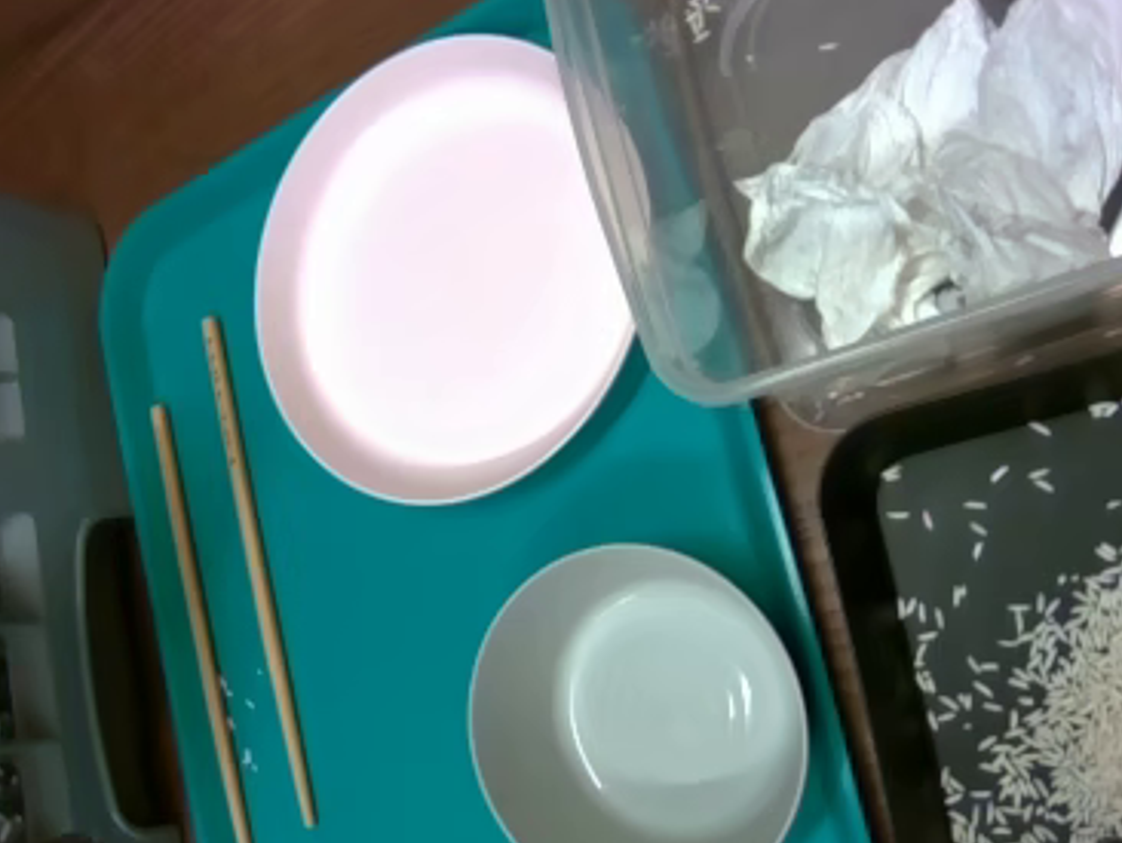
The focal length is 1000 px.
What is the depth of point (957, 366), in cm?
31.4
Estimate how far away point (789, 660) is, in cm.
33.4
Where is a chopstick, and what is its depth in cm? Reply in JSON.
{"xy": [216, 341], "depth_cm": 46.7}
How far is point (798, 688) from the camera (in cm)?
32.9
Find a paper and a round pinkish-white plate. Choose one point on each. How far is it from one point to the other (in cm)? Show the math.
Paper: pixel (939, 191), depth: about 26.7 cm
Round pinkish-white plate: pixel (439, 305), depth: about 41.0 cm
Offset in the image plane: about 15.6 cm
Depth offset = 41.0 - 26.7 = 14.3 cm
Total distance = sqrt(offset in the image plane^2 + depth offset^2) = sqrt(15.6^2 + 14.3^2) = 21.2 cm
